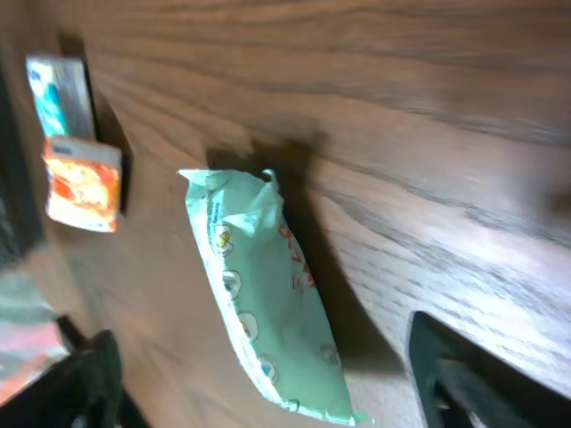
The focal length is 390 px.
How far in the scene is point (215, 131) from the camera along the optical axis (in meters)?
0.194

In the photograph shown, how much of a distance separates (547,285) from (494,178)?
0.033 meters

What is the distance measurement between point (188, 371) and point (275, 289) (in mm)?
210

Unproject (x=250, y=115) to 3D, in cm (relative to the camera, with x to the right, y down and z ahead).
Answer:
(-1.6, -4.4, 17.3)

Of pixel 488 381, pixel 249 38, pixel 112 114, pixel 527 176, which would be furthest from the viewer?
pixel 112 114

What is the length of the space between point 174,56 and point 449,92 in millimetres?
143

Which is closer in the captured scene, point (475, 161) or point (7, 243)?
point (475, 161)

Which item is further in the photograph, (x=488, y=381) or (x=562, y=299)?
(x=562, y=299)

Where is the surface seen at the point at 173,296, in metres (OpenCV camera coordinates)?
(-0.088, 0.065, 0.296)

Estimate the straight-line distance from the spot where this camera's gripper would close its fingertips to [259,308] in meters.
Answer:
0.058

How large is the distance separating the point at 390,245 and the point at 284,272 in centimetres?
4.5

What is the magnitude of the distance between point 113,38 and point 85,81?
6.0cm

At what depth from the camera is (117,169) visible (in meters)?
0.266

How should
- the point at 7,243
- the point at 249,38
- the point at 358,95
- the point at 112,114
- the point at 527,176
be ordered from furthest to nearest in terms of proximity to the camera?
the point at 7,243 > the point at 112,114 > the point at 249,38 > the point at 358,95 > the point at 527,176

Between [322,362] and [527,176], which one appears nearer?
[527,176]

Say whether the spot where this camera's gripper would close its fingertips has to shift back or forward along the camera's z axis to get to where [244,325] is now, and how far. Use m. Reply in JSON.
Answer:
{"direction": "forward", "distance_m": 0.055}

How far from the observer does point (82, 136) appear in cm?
29.0

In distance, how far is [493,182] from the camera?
0.376 feet

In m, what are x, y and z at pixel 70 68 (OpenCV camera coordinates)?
(-0.157, -0.107, 0.267)

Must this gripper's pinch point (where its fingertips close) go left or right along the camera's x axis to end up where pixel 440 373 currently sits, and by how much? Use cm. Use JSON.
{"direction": "right", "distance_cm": 4.1}

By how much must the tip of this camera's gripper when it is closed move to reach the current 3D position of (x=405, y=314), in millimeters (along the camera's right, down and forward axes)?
(53, 3, 55)

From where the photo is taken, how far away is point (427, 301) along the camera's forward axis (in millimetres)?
141

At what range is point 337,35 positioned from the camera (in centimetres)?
13.2

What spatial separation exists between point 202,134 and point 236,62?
4.7 centimetres

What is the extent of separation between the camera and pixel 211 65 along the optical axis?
0.594ft

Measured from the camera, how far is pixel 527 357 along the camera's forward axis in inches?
4.87

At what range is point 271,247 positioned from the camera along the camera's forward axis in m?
0.158
